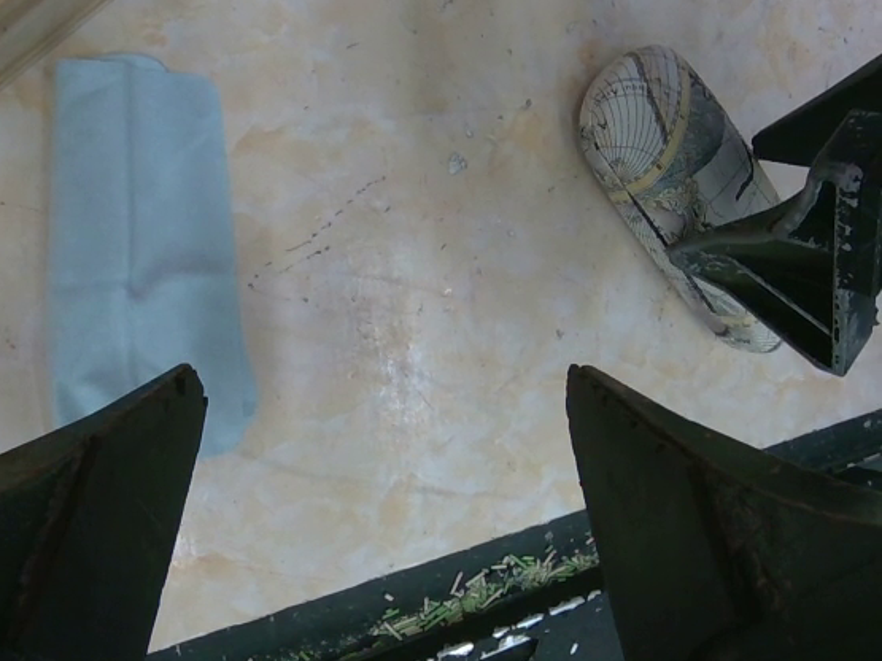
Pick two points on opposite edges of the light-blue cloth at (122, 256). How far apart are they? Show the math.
Actual size ≈ 6.0 cm
Endpoints: (50, 260), (234, 252)
Size in pixels = √((234 − 50)² + (260 − 252)²) = 184 px
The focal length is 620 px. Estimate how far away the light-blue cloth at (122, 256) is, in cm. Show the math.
Depth = focal length × actual size / size in pixels = 620 × 6.0 / 184 = 20.2 cm
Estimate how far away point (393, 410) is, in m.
0.252
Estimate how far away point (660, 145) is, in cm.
24.8
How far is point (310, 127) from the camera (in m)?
0.232
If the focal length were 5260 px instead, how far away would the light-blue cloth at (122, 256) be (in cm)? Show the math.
Depth = focal length × actual size / size in pixels = 5260 × 6.0 / 184 = 171.5 cm
